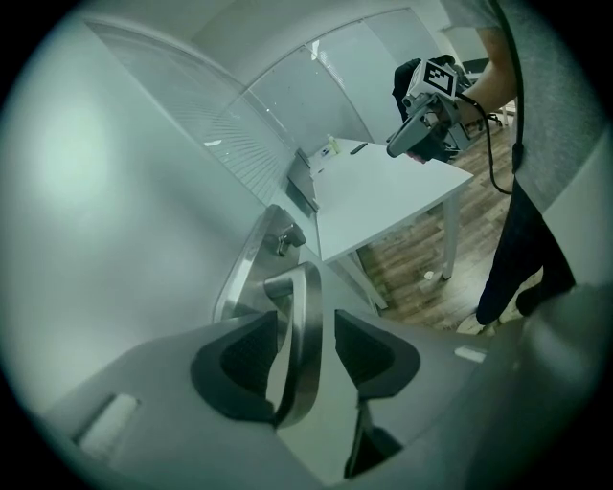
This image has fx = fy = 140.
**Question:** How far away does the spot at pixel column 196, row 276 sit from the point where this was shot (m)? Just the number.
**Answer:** 0.153

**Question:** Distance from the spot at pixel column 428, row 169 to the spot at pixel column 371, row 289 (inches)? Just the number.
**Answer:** 23.2

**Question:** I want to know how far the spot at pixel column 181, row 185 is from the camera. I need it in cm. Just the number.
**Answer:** 19.0

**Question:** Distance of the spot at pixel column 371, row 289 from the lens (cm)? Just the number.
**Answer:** 67.6

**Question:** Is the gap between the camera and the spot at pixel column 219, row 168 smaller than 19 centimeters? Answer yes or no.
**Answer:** No.

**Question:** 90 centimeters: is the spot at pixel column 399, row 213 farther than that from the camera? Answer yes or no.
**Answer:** No.

